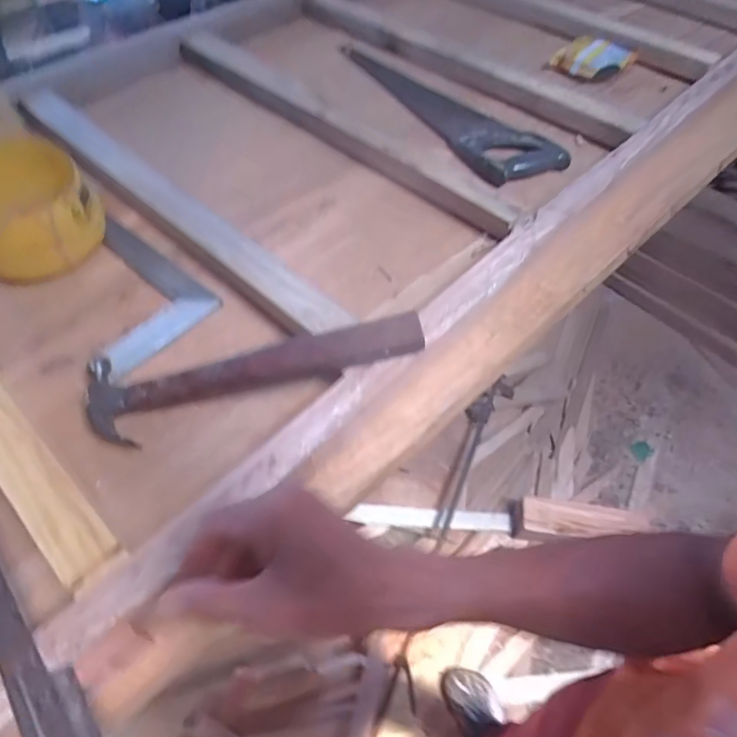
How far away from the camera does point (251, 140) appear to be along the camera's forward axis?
2.530ft

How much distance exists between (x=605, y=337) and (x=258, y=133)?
168.0cm

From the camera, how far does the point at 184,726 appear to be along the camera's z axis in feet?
3.280

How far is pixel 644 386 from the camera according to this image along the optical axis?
1.846 m

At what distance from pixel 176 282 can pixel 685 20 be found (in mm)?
1217

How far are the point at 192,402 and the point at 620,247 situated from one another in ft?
1.857

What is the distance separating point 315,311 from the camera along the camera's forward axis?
52.3 centimetres

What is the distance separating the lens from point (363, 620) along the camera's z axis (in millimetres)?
275

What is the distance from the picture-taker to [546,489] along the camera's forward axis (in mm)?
1569

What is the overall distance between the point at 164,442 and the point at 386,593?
0.292m

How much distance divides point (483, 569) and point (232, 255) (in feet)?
1.414

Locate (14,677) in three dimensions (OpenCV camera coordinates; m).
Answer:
(-0.213, 0.186, 0.291)

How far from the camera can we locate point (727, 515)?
1.540m

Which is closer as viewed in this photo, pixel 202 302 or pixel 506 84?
pixel 202 302

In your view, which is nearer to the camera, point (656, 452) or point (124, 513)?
point (124, 513)

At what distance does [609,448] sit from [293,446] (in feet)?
5.063

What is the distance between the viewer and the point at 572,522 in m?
1.405

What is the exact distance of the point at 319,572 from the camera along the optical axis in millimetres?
277

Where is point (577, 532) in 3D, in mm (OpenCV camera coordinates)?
(598, 470, 1397)

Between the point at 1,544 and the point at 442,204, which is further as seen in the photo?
the point at 442,204

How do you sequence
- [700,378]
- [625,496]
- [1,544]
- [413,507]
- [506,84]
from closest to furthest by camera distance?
1. [1,544]
2. [506,84]
3. [413,507]
4. [625,496]
5. [700,378]

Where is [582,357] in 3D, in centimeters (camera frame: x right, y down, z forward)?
(85.8, -4.3, 196.3)

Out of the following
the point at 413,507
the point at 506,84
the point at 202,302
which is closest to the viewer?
the point at 202,302
